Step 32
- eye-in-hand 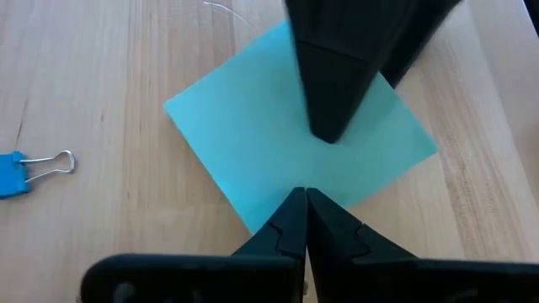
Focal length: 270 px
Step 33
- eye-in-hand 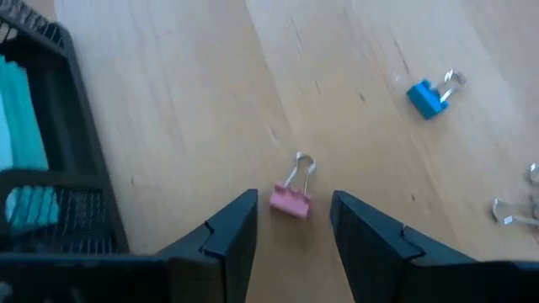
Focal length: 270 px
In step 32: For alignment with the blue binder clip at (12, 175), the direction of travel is left.
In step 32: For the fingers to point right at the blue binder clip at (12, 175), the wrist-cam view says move up.
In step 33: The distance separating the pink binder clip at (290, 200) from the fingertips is 0.4 centimetres.
